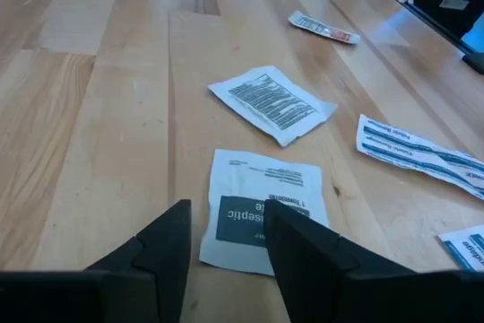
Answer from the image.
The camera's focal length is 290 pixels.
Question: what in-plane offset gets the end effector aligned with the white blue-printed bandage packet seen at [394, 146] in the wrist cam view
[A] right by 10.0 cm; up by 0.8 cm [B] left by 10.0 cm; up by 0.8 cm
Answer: [A]

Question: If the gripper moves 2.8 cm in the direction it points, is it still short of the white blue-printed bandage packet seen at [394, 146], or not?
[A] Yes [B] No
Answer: [A]

